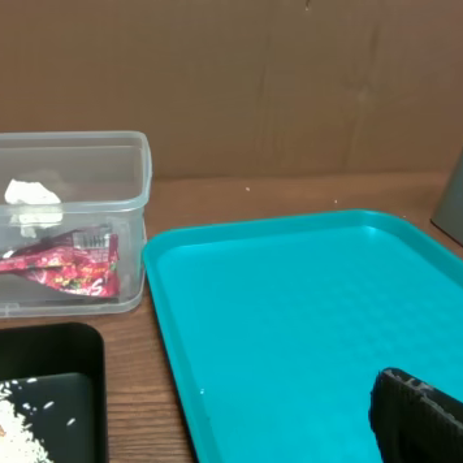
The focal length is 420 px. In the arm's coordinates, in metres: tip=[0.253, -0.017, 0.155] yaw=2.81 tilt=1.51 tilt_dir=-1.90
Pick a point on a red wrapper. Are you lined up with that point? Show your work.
Red wrapper: pixel (51, 265)
Going straight down, the gripper lands: below the image
Error right in the image ≈ -0.094 m
Error up in the image ≈ 0.213 m
Image right, in the arm's axes = (cos(yaw), sin(yaw)) = (cos(2.81), sin(2.81)) = (-0.946, 0.326)
Image up, in the arm's axes = (-sin(yaw), cos(yaw)) = (-0.326, -0.946)
Move = error right * image right + error up * image up = -0.094 * (-0.946, 0.326) + 0.213 * (-0.326, -0.946) = (0.019, -0.232) m
Goal = tip + move = (0.253, -0.017) + (0.019, -0.232) = (0.272, -0.249) m
Length of the move = sqrt(0.019^2 + (-0.232)^2) = 0.233 m
Lined up (within 0.02 m)? 0.233 >= 0.02, so no
